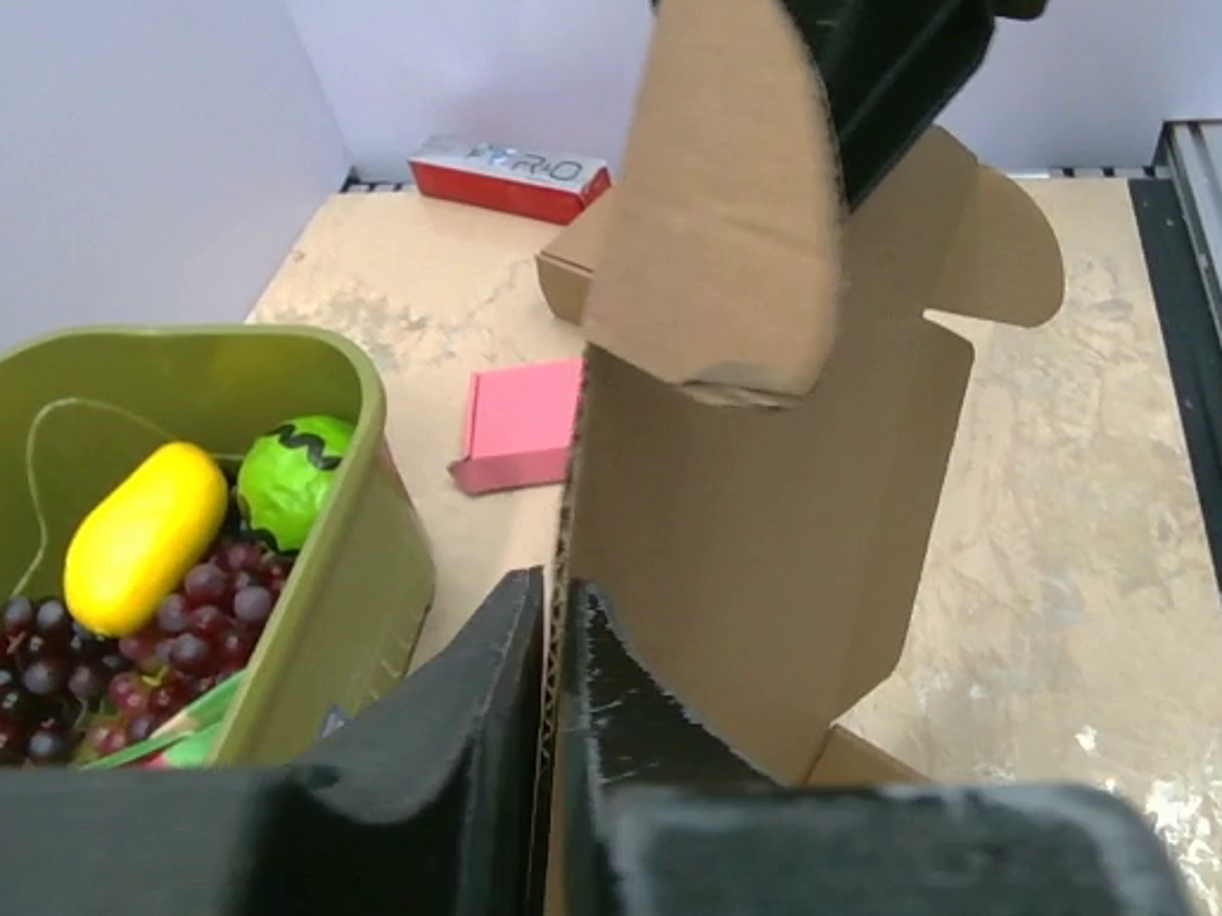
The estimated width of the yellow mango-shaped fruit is 6 cm.
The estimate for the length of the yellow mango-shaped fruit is 11 cm.
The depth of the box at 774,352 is 10 cm.
